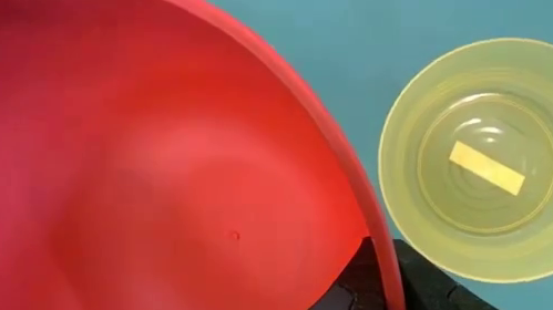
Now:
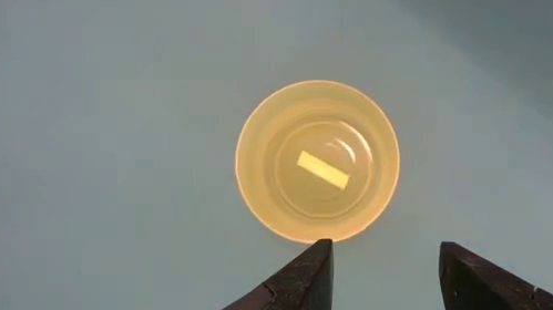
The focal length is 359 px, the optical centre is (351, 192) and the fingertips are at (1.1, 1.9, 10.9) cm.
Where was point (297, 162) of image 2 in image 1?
[449, 156]
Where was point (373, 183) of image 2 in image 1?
out of view
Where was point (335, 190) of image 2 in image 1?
[502, 197]
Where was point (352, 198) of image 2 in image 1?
[528, 209]
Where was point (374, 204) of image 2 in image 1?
out of view
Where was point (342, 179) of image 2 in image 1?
[515, 182]
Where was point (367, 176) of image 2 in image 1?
[551, 177]
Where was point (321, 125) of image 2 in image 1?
[480, 105]
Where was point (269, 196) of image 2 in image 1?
[410, 200]
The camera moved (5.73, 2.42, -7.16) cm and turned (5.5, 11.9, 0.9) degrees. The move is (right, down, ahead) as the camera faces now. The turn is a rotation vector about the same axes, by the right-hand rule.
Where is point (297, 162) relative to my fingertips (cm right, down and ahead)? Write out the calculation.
Match in image 1: (449, 156)
Lens distortion: small
Corrected for the turn = (449, 156) rotated by (-5.5, -11.9, -0.9) degrees = (372, 190)
Parallax in x = 372 - 297 = 75 px
Pixels from centre = 372 - 351 = 21 px
Depth = (focal length * move right - pixels from centre * move ahead) / parallax = (359 * 5.73 - 21 * (-7.16)) / 75 = (2057.07 - (-150.36)) / 75 = 2207.43 / 75 = 29.4 cm
Right of the camera = (x - centre x) * depth / focal length = (297 - 351) * 29.4 / 359 = -4.4 cm
Down from the camera = (y - centre y) * depth / focal length = (162 - 192) * 29.4 / 359 = -2.5 cm
Offset = (right, down, depth) - fingertips = (-4.4, -2.5, 29.4) - (1.1, 1.9, 10.9) = (-5.5, -4.4, 18.5) cm
Between the fingers? no
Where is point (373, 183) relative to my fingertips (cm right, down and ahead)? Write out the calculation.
Match in image 1: out of view, so can't triangulate
Depth: about 28.2 cm
Right of the camera = (x - centre x) * depth / focal length = (373 - 351) * 28.2 / 359 = 1.7 cm
Down from the camera = (y - centre y) * depth / focal length = (183 - 192) * 28.2 / 359 = -0.7 cm
Offset = (right, down, depth) - fingertips = (1.7, -0.7, 28.2) - (1.1, 1.9, 10.9) = (0.6, -2.6, 17.3) cm
Between the fingers? no
